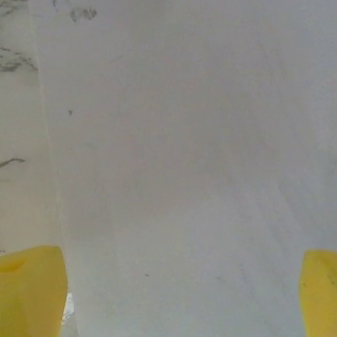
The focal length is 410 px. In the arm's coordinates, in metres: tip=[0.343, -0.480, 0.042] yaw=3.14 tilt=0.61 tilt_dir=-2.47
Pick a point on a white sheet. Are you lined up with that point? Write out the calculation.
White sheet: pixel (265, 134)
Where the gripper would land if lowered straight down: (142, 233)
Error right in the picture ≈ 0.043 m
Error up in the picture ≈ 0.026 m
Picture right, in the arm's axes = (cos(yaw), sin(yaw)) = (cos(3.14), sin(3.14)) = (-1.000, 0.002)
Picture up, in the arm's axes = (-sin(yaw), cos(yaw)) = (-0.002, -1.000)
Move = error right × picture right + error up × picture up = 0.043 × (-1.000, 0.002) + 0.026 × (-0.002, -1.000) = (-0.043, -0.026) m
Target = tip + move = (0.343, -0.480) + (-0.043, -0.026) = (0.300, -0.506) m
Distance to move = √((-0.043)² + (-0.026)²) = 0.050 m
Lined up (within 0.02 m)? 0.050 ≥ 0.02, so no
